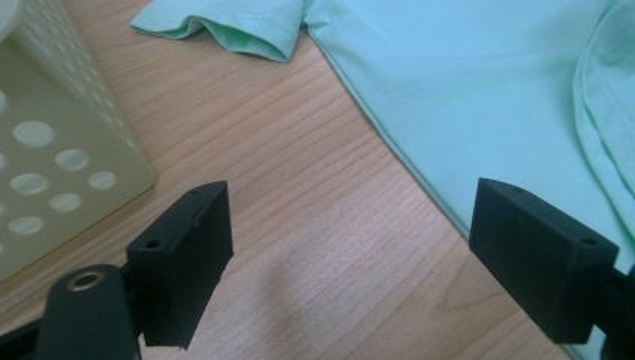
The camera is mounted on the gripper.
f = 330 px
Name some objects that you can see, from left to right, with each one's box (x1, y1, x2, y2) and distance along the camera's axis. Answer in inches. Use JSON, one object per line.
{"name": "beige plastic basket", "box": [0, 0, 154, 280], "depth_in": 4.4}
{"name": "mint green shirt", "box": [132, 0, 635, 272], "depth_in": 6.0}

